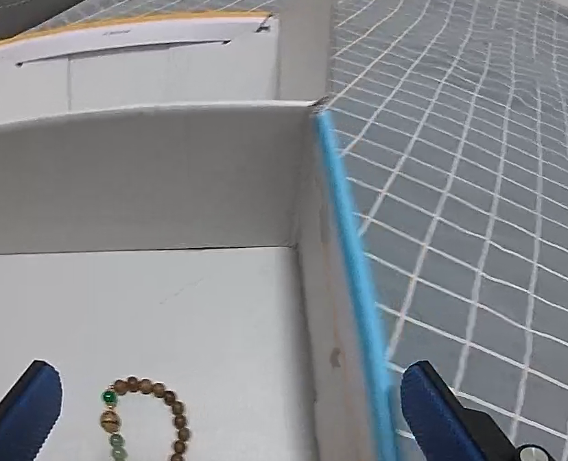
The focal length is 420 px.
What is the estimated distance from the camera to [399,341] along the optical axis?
0.866 feet

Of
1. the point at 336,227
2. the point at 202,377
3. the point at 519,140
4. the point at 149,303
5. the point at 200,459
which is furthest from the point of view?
the point at 519,140

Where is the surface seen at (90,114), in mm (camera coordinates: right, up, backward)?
(-99, 62, -198)

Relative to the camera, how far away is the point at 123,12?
0.66 m

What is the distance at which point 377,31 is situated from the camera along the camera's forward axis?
64.8cm

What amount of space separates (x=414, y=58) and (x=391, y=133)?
24.0 cm

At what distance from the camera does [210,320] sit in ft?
0.85

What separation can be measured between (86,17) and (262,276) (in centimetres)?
65.0

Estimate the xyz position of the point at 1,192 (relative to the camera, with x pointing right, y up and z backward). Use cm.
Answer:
(-17.9, 2.6, -22.7)

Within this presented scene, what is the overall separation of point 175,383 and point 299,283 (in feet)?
0.34

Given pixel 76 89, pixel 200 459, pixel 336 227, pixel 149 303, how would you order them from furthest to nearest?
pixel 76 89
pixel 149 303
pixel 200 459
pixel 336 227

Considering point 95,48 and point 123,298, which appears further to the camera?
point 95,48

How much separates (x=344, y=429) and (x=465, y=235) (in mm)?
232

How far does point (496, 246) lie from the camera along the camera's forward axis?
0.33m

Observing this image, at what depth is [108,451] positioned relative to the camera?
0.20 m

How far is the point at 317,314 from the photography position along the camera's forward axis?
0.23 metres

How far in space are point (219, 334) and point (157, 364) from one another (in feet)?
0.14

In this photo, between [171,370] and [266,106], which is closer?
[266,106]

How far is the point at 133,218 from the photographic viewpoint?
0.861 feet

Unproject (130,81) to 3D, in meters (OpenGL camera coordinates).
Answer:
(-0.157, 0.158, -0.403)

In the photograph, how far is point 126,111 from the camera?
20.1 centimetres

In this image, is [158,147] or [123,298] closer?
[158,147]

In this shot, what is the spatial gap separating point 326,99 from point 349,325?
0.12 metres
